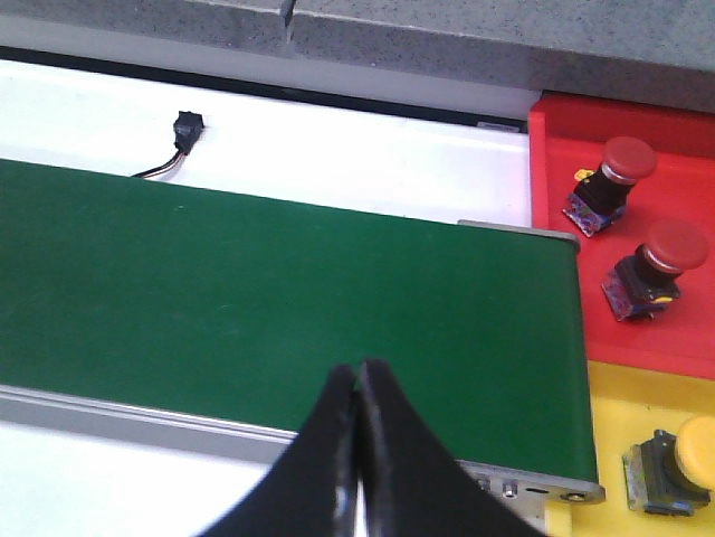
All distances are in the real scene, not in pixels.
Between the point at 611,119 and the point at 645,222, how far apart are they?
9.4 cm

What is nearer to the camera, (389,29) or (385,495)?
(385,495)

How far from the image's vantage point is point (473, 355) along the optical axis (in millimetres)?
306

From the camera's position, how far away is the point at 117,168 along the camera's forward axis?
0.465 m

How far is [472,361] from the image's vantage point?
11.96 inches

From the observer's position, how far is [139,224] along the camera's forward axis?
34.7 centimetres

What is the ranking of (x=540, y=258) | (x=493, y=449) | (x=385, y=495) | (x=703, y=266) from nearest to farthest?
(x=385, y=495), (x=493, y=449), (x=540, y=258), (x=703, y=266)

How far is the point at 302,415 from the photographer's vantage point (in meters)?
0.283

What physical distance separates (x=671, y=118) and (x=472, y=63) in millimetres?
177

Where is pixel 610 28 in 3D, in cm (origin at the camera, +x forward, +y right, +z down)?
(44.5, 20.6, -18.2)

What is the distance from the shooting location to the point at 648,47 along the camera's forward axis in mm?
433

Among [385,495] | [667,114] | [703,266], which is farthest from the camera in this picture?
[667,114]

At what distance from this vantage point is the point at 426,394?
0.960 ft

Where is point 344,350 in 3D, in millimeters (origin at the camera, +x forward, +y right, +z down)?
(305, -5, 53)

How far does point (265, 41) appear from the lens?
18.23 inches

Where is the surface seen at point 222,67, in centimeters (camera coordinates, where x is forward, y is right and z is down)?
(51.4, -12.2, -17.4)

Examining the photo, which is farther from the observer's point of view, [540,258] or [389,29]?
[389,29]

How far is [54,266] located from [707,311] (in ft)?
1.463

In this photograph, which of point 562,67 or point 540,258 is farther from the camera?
point 562,67

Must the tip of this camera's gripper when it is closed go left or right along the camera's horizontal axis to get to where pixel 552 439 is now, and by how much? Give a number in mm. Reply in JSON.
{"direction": "right", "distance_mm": 98}

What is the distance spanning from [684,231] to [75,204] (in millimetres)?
387

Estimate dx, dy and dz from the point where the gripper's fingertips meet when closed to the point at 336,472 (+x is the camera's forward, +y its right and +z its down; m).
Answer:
(-0.043, -0.005, -0.003)

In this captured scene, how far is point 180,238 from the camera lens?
34.2 centimetres

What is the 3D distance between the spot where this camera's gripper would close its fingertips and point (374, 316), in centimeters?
20.1

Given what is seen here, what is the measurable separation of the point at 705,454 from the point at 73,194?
39.0cm

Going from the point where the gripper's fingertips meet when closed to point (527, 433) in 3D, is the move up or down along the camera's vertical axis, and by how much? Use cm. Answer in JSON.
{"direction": "down", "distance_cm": 5.9}

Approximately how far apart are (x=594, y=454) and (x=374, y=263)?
0.155 m
